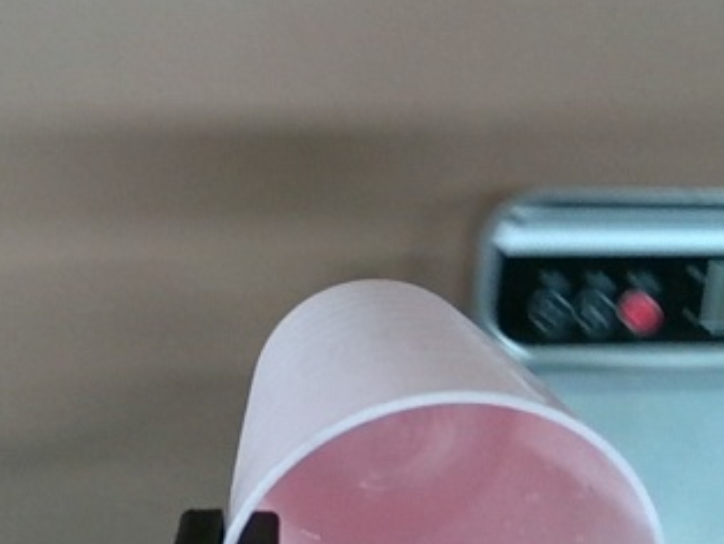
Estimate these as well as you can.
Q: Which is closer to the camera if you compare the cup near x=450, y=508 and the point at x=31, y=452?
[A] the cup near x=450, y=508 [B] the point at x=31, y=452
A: [A] the cup near x=450, y=508
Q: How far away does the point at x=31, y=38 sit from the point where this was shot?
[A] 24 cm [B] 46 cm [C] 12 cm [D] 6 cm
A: [A] 24 cm
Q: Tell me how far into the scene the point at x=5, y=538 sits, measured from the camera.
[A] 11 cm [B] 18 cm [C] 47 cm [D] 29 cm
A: [D] 29 cm
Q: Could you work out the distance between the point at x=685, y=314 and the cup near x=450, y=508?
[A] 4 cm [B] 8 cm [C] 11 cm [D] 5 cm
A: [C] 11 cm
